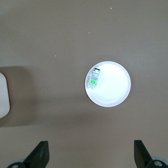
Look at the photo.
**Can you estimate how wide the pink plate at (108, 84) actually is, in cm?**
18.5

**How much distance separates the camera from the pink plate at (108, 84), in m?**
0.600

